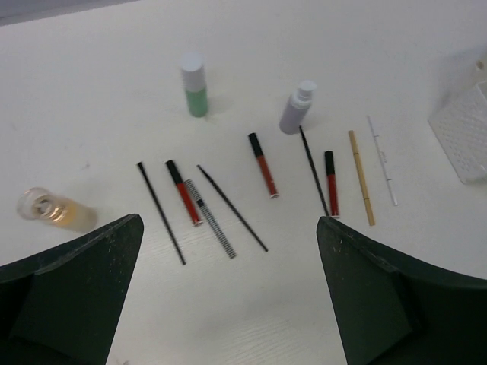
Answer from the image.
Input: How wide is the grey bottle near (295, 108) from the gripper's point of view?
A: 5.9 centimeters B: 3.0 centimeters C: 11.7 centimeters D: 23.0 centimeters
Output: B: 3.0 centimeters
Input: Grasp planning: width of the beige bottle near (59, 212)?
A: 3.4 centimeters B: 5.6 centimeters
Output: A: 3.4 centimeters
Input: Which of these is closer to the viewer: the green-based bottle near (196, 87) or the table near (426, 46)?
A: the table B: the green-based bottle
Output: B: the green-based bottle
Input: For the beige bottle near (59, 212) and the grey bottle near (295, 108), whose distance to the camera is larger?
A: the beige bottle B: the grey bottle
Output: B: the grey bottle
